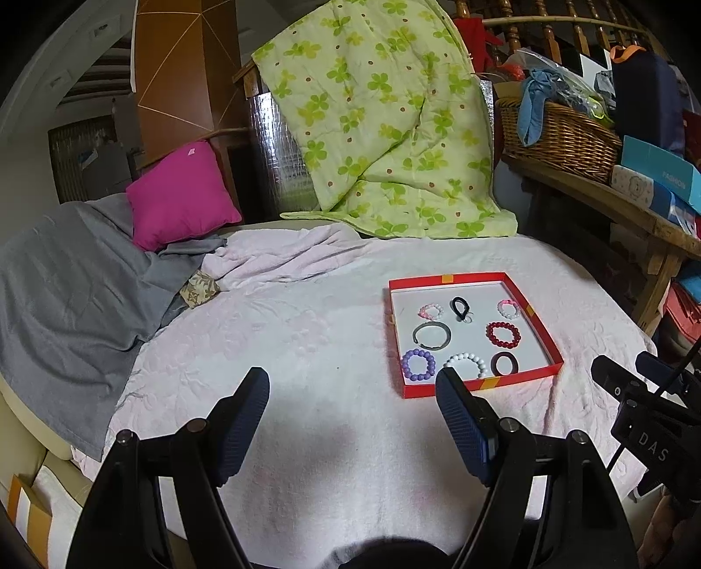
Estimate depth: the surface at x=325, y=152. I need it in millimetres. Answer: 913 millimetres
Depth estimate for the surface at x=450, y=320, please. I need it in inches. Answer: 18.1 inches
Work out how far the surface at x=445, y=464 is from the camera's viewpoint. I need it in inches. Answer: 10.5 inches
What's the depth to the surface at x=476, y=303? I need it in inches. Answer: 19.2 inches
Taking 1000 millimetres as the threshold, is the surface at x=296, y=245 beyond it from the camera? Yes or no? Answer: No
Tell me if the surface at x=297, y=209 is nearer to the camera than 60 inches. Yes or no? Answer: Yes
